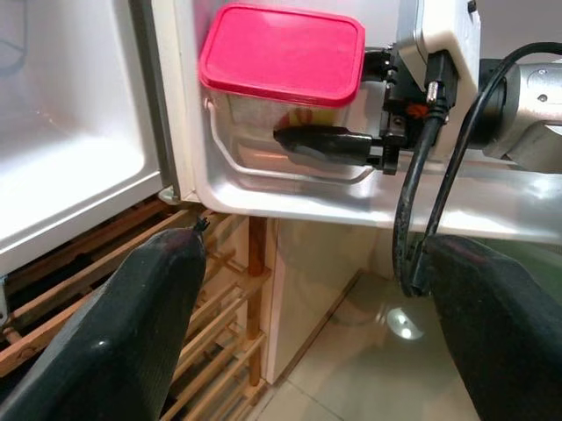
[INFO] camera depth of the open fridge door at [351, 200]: 0.28 m
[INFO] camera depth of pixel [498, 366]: 0.07 m
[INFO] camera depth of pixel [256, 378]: 0.82 m
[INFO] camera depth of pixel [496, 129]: 0.21 m
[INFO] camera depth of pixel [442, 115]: 0.18 m
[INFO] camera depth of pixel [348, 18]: 0.22 m
